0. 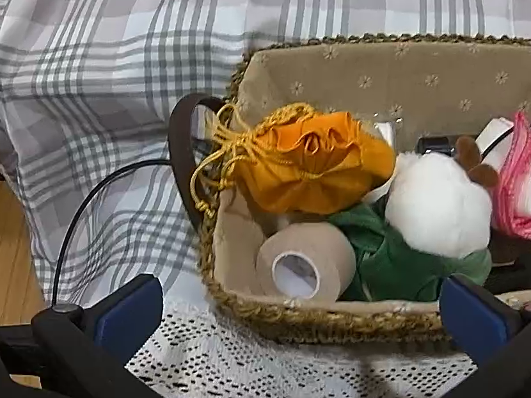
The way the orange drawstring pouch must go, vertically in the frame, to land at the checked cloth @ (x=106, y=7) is up.
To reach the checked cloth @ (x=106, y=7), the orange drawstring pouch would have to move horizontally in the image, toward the left.
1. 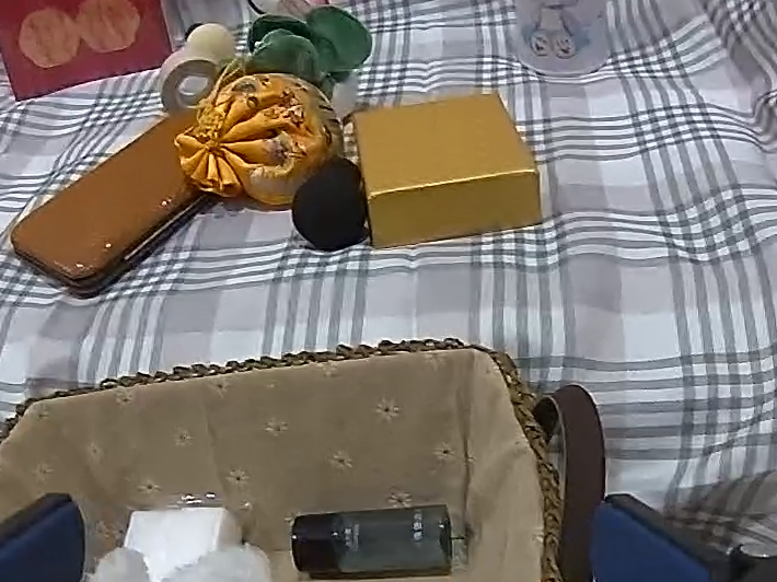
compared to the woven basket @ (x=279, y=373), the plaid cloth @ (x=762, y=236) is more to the right in this shot.
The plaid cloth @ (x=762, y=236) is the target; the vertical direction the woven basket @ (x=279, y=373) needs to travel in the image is up.
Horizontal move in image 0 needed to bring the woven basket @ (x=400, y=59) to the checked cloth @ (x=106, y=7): left.
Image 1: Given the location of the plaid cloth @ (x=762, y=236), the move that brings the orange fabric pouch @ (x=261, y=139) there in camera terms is 238 millimeters right, 57 millimeters down and 90 millimeters back.
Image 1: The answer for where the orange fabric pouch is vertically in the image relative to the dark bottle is up.
